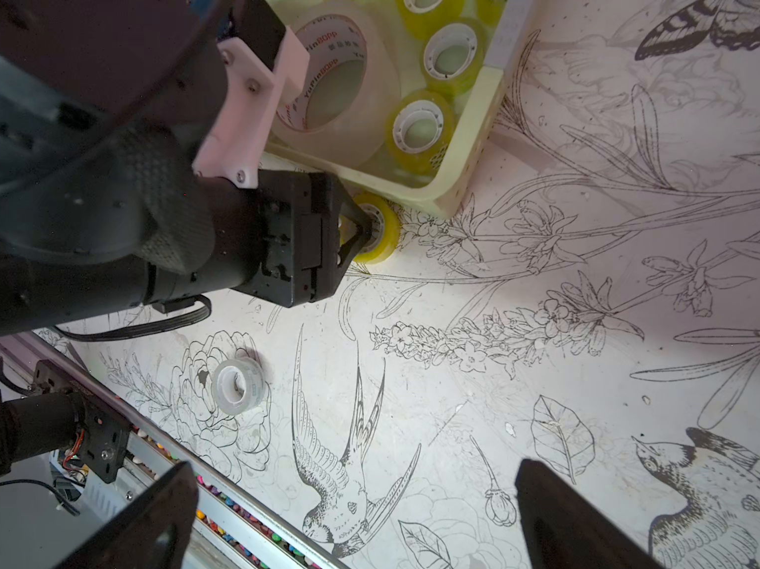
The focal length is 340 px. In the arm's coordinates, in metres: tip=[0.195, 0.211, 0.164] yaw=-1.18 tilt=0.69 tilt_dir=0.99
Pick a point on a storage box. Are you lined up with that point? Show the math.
Storage box: at (484, 114)
Going straight down, the gripper lands at: (453, 388)
Error right in the picture ≈ 0.031 m
Error up in the picture ≈ 0.134 m
Picture right, in the arm's axes = (cos(yaw), sin(yaw)) = (cos(-1.18), sin(-1.18)) = (0.381, -0.925)
Picture up, in the arm's axes = (-sin(yaw), cos(yaw)) = (0.925, 0.381)
Move = error right · picture right + error up · picture up = 0.031 · (0.381, -0.925) + 0.134 · (0.925, 0.381) = (0.136, 0.022) m
Target = tip + move = (0.195, 0.211) + (0.136, 0.022) = (0.331, 0.233) m
Distance to move = √(0.136² + 0.022²) = 0.138 m
Lined up (within 0.02 m)? 0.138 ≥ 0.02, so no
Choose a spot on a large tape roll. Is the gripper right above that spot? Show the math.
Large tape roll: at (375, 103)
Going straight down, the gripper lands at: (453, 388)
Error right in the picture ≈ -0.042 m
Error up in the picture ≈ 0.184 m
Picture right, in the arm's axes = (cos(yaw), sin(yaw)) = (cos(-1.18), sin(-1.18)) = (0.381, -0.925)
Picture up, in the arm's axes = (-sin(yaw), cos(yaw)) = (0.925, 0.381)
Move = error right · picture right + error up · picture up = -0.042 · (0.381, -0.925) + 0.184 · (0.925, 0.381) = (0.154, 0.109) m
Target = tip + move = (0.195, 0.211) + (0.154, 0.109) = (0.349, 0.320) m
Distance to move = √(0.154² + 0.109²) = 0.189 m
Lined up (within 0.02 m)? 0.189 ≥ 0.02, so no
